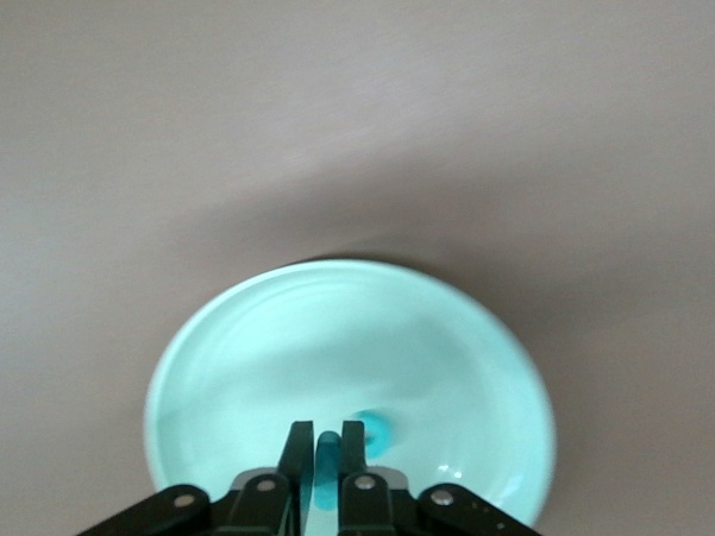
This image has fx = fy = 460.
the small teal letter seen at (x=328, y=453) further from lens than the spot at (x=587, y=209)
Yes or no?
No
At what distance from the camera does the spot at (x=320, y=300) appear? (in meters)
Around 0.217 meters
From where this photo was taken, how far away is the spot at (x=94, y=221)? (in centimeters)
Around 22.9 centimeters
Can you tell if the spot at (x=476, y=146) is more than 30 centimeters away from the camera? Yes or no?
No
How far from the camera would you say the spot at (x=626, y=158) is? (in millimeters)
Around 208 millimeters
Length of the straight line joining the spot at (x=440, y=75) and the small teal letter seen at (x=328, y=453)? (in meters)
Around 0.163 meters
